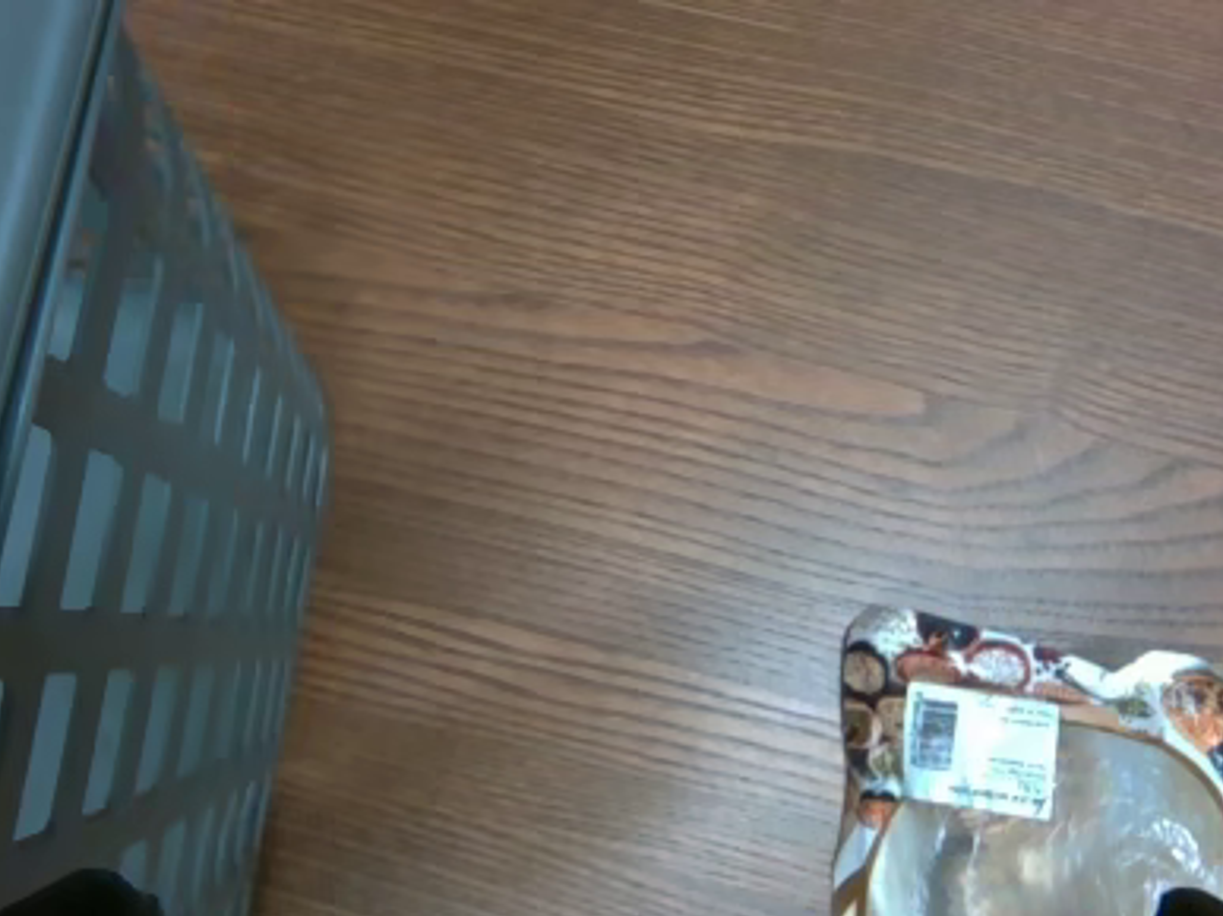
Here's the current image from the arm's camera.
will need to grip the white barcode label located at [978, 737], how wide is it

About 4.8 centimetres across.

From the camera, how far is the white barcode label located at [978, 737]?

Estimated at 34.0 centimetres.

